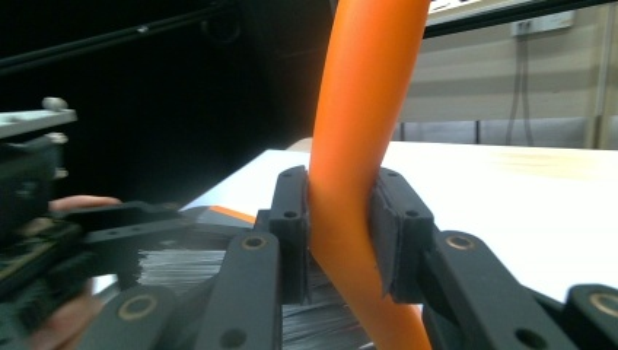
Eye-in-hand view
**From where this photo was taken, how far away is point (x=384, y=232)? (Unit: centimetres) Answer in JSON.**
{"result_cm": 8.3}

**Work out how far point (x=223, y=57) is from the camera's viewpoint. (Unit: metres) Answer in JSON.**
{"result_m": 1.385}

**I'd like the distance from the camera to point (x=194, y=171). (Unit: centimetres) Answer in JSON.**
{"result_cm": 128.7}

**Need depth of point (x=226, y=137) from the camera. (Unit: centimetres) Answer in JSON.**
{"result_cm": 140.1}

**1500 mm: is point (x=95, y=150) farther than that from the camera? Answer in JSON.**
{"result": false}

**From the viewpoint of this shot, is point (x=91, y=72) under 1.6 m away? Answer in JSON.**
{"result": true}

